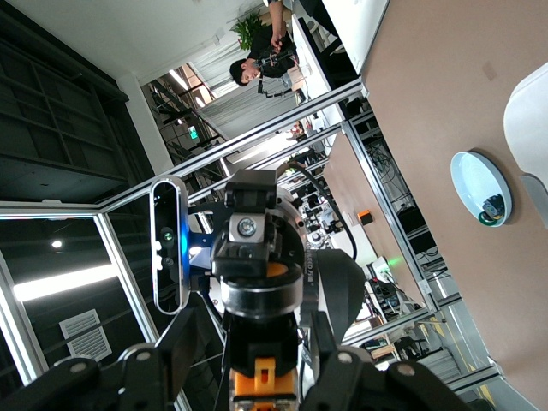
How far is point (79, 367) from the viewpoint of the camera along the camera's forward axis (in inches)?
4.20

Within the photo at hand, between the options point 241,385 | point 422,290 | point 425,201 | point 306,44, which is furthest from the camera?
point 306,44

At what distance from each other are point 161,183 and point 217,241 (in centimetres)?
7.9

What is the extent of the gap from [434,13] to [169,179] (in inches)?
26.18

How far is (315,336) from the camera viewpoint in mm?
135

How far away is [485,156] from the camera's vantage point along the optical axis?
684 millimetres

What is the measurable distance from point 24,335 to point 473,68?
52.13 inches

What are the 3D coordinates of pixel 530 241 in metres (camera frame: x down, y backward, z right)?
(0.071, -0.666, 0.515)

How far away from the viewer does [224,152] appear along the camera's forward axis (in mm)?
1290

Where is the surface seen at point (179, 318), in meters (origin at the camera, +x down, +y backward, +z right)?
(0.049, -0.145, -0.042)

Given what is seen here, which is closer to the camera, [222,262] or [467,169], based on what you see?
[222,262]

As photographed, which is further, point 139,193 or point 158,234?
point 139,193

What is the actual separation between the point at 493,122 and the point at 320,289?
54.8cm

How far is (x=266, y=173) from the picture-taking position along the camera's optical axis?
20.4 cm

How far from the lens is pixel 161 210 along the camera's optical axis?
0.790 ft

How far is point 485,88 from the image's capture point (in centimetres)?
59.5

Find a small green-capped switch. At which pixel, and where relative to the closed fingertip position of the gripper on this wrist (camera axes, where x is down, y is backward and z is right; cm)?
(490, 208), offset (-5.7, -53.8, 46.8)

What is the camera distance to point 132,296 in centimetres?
131.5
